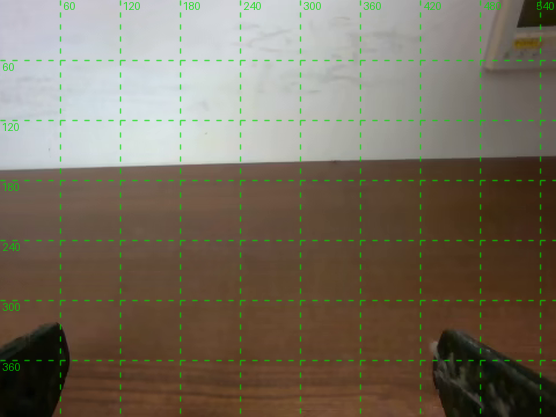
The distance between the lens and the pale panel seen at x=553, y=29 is 0.540 m.
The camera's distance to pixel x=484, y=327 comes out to 0.325 m.
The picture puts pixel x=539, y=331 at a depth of 0.321 m.
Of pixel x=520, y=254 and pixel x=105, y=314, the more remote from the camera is pixel x=520, y=254.
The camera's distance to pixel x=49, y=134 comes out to 0.587 m.
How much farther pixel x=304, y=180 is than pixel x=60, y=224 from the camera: 0.109 m.
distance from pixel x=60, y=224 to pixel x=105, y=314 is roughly 0.193 m
